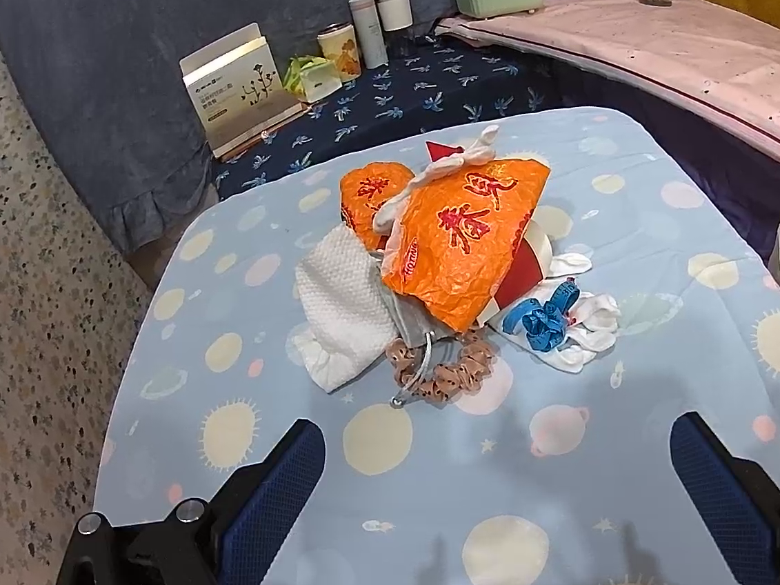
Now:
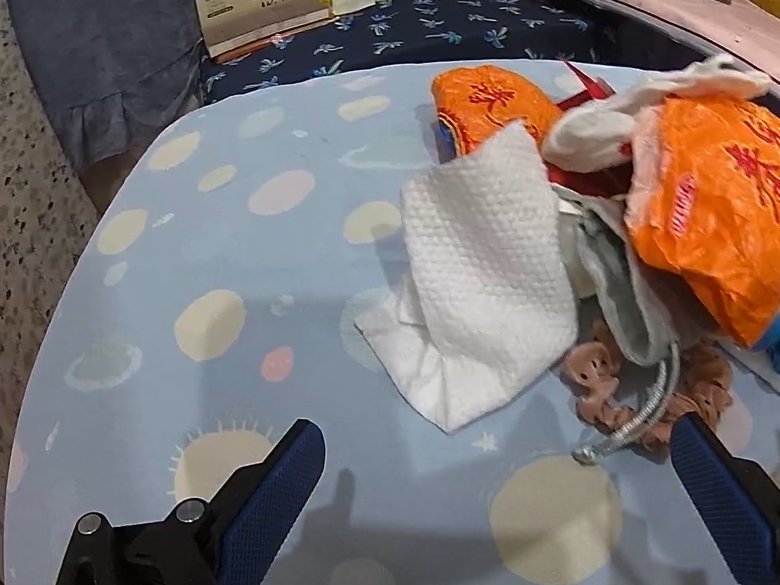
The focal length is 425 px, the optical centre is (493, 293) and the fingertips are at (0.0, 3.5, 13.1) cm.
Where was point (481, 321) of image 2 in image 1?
[338, 333]
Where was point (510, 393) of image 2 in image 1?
[357, 370]
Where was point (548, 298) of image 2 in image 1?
[373, 317]
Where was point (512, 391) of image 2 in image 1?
[358, 369]
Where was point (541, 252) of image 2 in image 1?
[360, 293]
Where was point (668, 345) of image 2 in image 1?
[424, 336]
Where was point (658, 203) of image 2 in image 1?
[398, 258]
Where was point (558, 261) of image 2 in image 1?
[372, 296]
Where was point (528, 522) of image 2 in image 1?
[361, 439]
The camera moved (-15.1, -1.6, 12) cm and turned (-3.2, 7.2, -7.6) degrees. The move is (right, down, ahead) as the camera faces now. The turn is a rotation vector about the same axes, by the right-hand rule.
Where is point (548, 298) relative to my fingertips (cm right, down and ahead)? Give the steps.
In image 1: (373, 317)
Lens distortion: small
Corrected for the turn = (373, 317) rotated by (3.2, -7.2, 7.6) degrees = (312, 273)
Parallax in x = 312 - 548 = -236 px
Pixels from centre = 312 - 493 = -181 px
Depth = (focal length × move right - pixels from centre × move ahead) / parallax = (425 × (-15.1) - (-181) × 12) / (-236) = (-6417.5 - (-2172)) / (-236) = -4245.5 / (-236) = 18.0 cm
Right of the camera = (x - centre x) × depth / focal length = (548 - 493) × 18.0 / 425 = 2.3 cm
Down from the camera = (y - centre y) × depth / focal length = (298 - 293) × 18.0 / 425 = 0.2 cm
Offset = (right, down, depth) - fingertips = (2.3, 0.2, 18.0) - (0.0, 3.5, 13.1) = (2.3, -3.3, 4.9) cm
Between the fingers? no
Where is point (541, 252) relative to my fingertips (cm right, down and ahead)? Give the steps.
In image 1: (360, 293)
Lens distortion: small
Corrected for the turn = (360, 293) rotated by (3.2, -7.2, 7.6) degrees = (301, 246)
Parallax in x = 301 - 541 = -240 px
Pixels from centre = 301 - 493 = -192 px
Depth = (focal length × move right - pixels from centre × move ahead) / parallax = (425 × (-15.1) - (-192) × 12) / (-240) = (-6417.5 - (-2304)) / (-240) = -4113.5 / (-240) = 17.1 cm
Right of the camera = (x - centre x) × depth / focal length = (541 - 493) × 17.1 / 425 = 1.9 cm
Down from the camera = (y - centre y) × depth / focal length = (252 - 293) × 17.1 / 425 = -1.6 cm
Offset = (right, down, depth) - fingertips = (1.9, -1.6, 17.1) - (0.0, 3.5, 13.1) = (1.9, -5.1, 4.0) cm
Between the fingers? no
